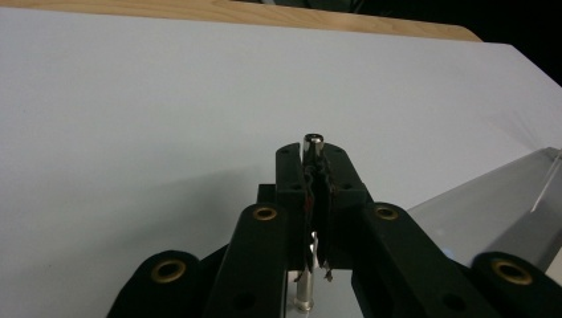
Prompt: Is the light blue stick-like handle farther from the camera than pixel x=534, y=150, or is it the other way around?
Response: not in the image

Prompt: Find the metal pin and give the pixel.
Response: x=313, y=143

